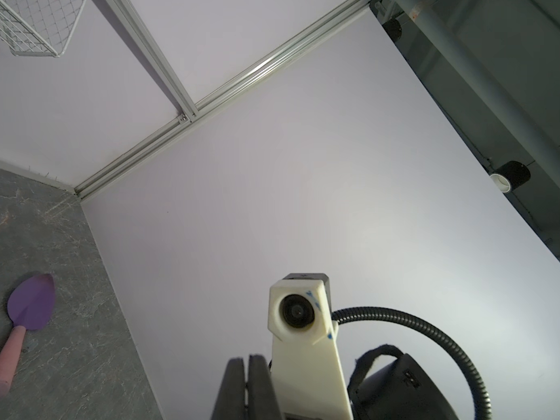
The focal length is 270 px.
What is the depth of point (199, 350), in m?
0.677
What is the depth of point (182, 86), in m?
0.648
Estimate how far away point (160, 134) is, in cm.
77.7
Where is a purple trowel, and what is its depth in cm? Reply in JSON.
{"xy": [32, 299], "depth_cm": 46.1}
